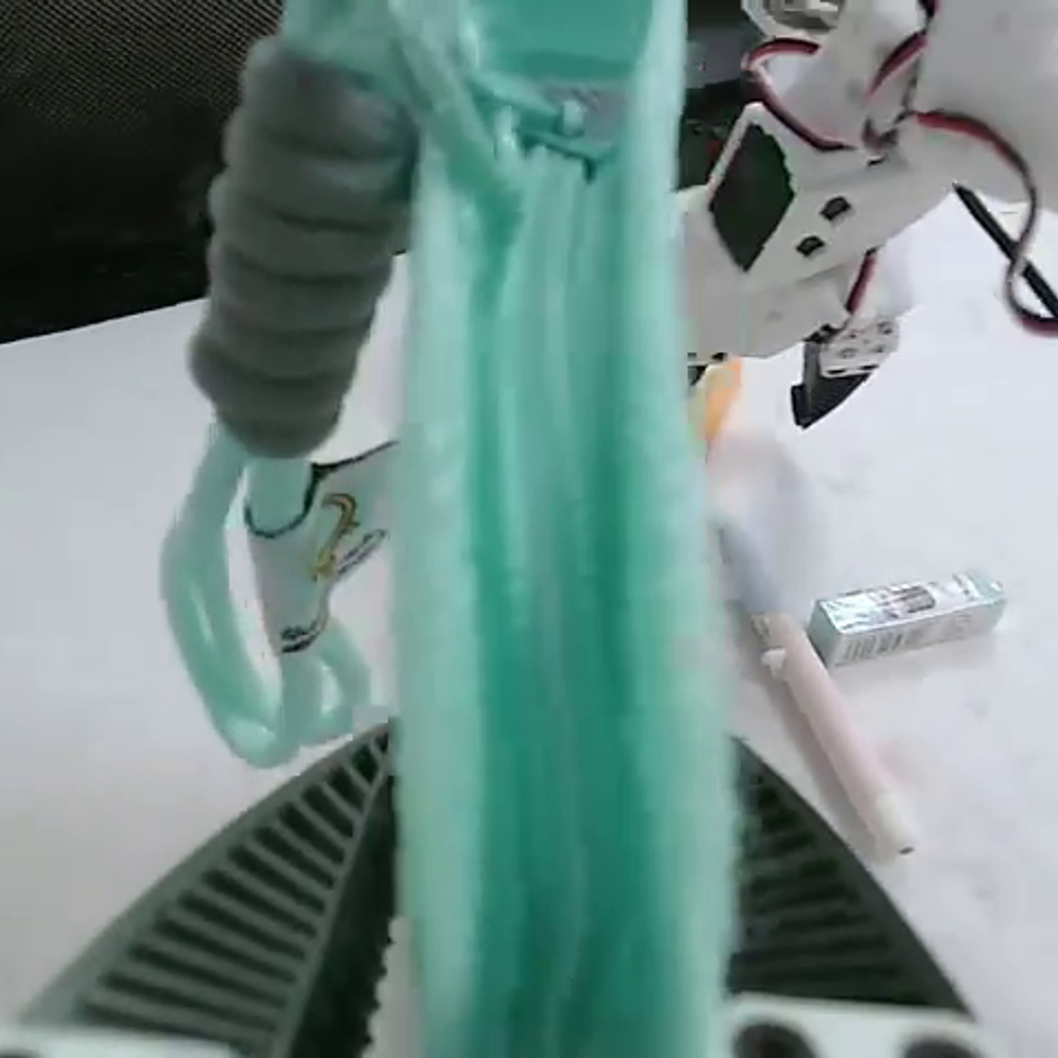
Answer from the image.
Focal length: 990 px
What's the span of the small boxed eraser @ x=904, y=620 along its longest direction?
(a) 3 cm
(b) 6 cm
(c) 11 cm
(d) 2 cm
(b) 6 cm
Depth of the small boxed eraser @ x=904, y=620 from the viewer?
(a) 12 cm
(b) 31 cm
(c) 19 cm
(b) 31 cm
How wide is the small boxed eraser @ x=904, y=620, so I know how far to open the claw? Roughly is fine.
2 cm.
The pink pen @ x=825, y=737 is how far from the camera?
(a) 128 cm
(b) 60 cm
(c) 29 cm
(c) 29 cm
